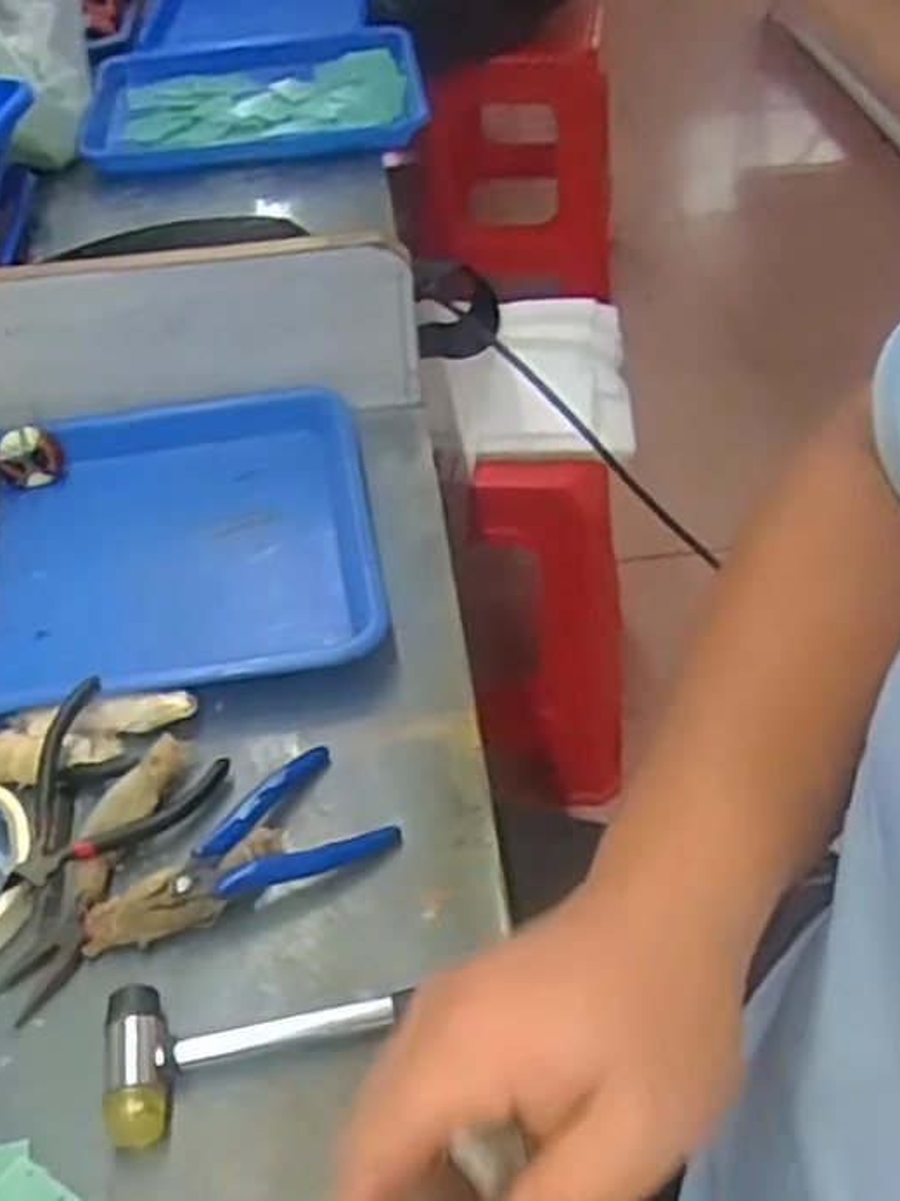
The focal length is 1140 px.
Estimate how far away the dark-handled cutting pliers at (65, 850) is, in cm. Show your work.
Edges: (41, 924), (229, 760)
Physical span parallel to the image plane ~ 12.1 cm
Span in the image = sqrt((229 - 41)**2 + (924 - 760)**2) = 249 px
Distance = focal length * physical span / span in the image = 1140 * 12.1 / 249 = 55.4 cm
